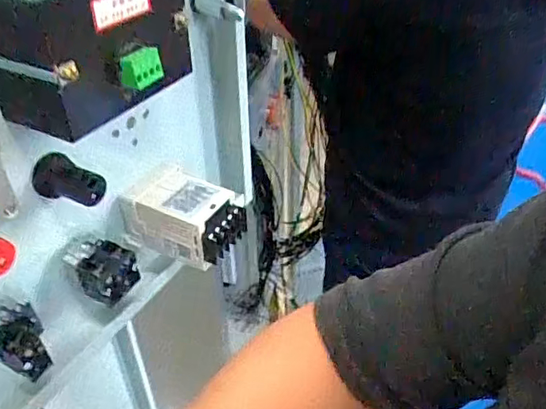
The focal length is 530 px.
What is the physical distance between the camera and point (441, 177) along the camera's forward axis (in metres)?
0.92

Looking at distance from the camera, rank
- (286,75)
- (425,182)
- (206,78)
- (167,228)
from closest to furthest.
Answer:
(167,228)
(206,78)
(425,182)
(286,75)

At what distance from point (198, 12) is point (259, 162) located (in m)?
0.76

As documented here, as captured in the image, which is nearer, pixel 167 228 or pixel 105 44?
pixel 105 44

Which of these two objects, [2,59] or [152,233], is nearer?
[2,59]

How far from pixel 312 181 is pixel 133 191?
45.95 inches

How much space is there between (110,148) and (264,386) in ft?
0.65

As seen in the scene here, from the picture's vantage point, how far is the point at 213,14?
0.41 m

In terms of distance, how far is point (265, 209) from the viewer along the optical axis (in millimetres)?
1247

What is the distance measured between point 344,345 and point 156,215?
0.557ft

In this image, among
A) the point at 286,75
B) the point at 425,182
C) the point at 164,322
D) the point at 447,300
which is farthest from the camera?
the point at 286,75

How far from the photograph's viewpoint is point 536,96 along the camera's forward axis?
0.79 metres

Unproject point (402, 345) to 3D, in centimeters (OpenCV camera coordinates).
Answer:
(6.9, 7.5, 27.6)

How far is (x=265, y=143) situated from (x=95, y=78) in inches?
40.34

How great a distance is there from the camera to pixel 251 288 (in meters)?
1.38

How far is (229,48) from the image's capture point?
44.0 centimetres

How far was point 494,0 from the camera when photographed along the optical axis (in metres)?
0.56

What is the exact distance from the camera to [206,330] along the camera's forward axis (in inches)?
53.21

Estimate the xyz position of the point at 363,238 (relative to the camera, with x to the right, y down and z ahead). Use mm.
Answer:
(175, 67, 1009)

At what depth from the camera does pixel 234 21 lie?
0.41 meters

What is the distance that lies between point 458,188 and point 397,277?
72.0 cm

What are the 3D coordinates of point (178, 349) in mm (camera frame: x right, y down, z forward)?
(-236, 366, 1338)

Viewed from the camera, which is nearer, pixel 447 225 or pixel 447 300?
pixel 447 300
